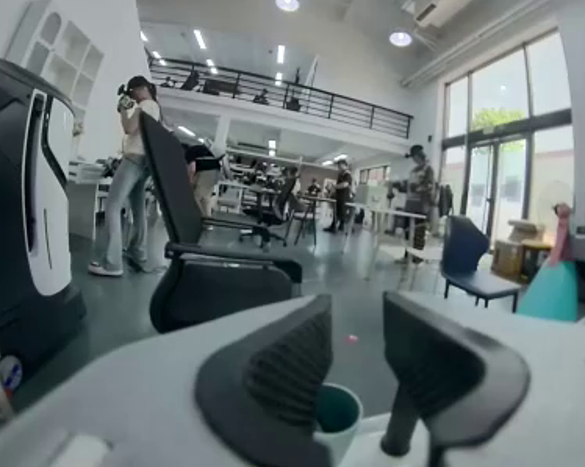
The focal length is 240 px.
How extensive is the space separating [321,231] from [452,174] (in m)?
3.194

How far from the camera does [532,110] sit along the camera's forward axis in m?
2.229

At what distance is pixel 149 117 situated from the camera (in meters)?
0.540

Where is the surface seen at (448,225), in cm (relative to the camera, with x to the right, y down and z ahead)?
(95.9, -1.2, 128.1)

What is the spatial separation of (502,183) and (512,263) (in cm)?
171.8

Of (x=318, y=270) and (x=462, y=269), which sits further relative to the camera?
(x=318, y=270)

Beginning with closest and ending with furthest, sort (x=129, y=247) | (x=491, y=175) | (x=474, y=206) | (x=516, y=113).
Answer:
(x=129, y=247) < (x=516, y=113) < (x=491, y=175) < (x=474, y=206)

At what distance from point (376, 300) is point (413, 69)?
244.96 inches

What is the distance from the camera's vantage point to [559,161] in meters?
1.993

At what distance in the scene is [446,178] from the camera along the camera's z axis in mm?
4491

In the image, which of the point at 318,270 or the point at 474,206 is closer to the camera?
the point at 318,270

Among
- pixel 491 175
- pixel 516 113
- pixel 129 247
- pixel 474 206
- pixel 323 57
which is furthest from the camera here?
pixel 323 57

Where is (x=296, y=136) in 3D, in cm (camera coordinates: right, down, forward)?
(4.1, -242.3, 563.9)

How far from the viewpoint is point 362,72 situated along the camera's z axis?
15.853ft

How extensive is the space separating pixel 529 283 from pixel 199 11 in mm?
8224

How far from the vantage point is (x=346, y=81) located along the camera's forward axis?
16.097ft

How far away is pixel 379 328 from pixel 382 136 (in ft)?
16.099

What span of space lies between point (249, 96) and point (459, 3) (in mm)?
4954

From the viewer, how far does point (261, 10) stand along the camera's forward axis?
13.532 ft

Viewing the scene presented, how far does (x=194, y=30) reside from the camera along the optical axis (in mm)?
4782

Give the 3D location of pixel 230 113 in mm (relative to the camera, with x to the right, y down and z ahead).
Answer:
(-1426, -2516, 4697)

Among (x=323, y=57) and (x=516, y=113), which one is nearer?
(x=516, y=113)

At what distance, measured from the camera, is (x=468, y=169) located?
3.840 metres
